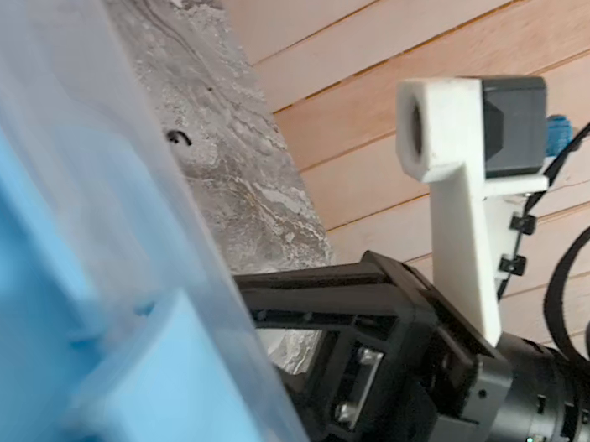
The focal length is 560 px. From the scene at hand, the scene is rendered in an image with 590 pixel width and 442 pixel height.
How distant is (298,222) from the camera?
0.551 m

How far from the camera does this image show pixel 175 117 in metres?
0.445

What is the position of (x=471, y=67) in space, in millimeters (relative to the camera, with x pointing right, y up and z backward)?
(179, 143, -556)

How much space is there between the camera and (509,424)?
194mm

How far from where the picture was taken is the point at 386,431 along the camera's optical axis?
0.620 ft

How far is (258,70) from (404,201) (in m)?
0.202

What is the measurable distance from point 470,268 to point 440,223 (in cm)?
2.0

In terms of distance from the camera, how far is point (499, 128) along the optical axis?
0.589 ft

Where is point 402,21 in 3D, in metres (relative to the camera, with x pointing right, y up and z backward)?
(0.110, 0.183, -0.566)

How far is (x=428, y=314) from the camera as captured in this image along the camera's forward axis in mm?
184

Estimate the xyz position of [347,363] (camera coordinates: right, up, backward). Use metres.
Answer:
(0.019, -0.047, -0.194)

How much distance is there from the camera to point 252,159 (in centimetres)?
51.2

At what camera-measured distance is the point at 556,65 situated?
20.77 inches

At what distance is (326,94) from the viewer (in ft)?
2.024

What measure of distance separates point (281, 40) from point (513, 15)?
0.236m

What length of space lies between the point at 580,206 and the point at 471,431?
476mm
